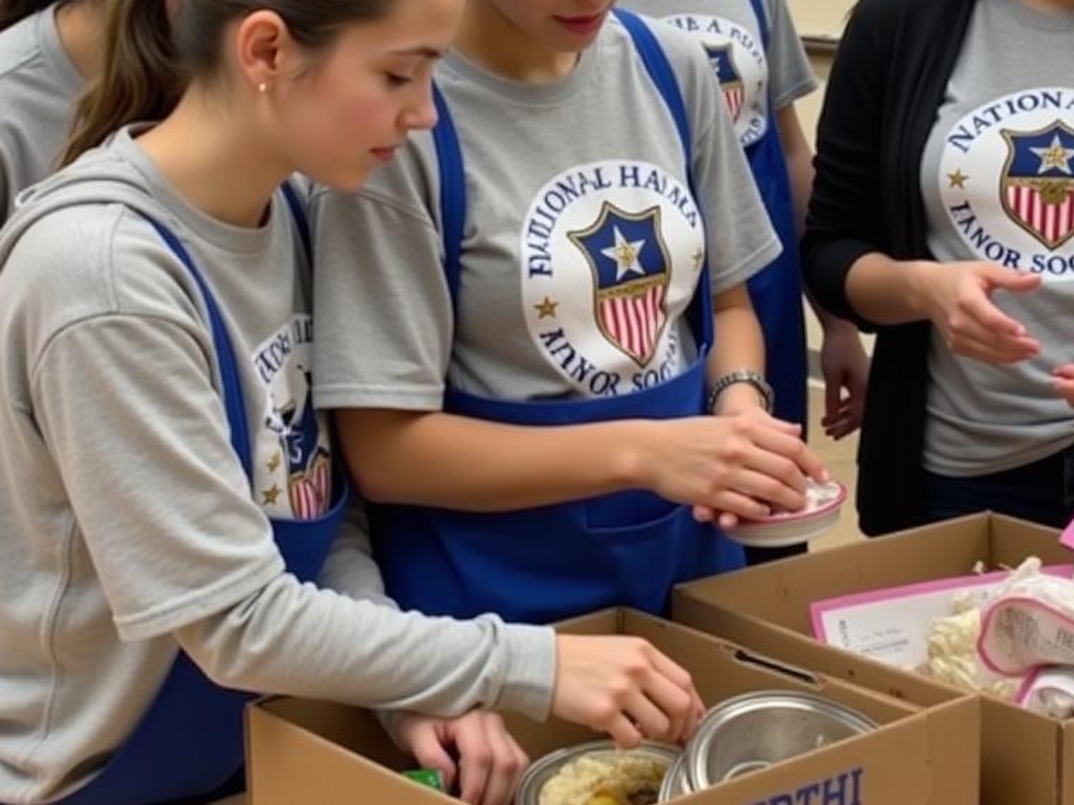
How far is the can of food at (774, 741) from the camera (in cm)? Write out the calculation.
Endpoints: (659, 795), (873, 722)
True size ≈ 13.9 cm
Size in pixels = sqrt((873 - 659)^2 + (795 - 722)^2) = 226 px
Focal length ≈ 1710 px
Depth = focal length * true size / size in pixels = 1710 * 13.9 / 226 = 105.2 cm
